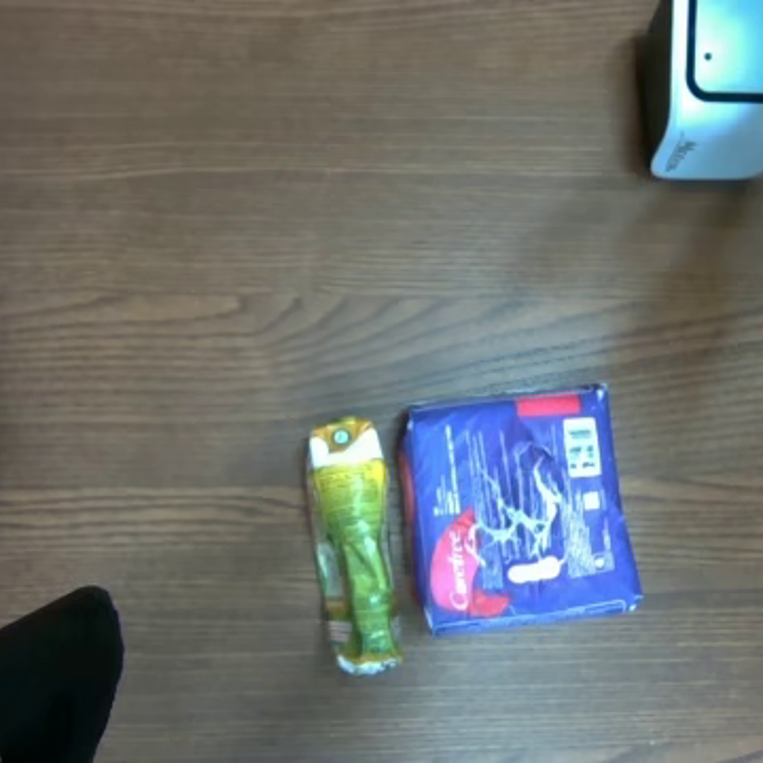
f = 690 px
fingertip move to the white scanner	right: 16.0 cm, then up: 7.0 cm, then forward: 41.2 cm
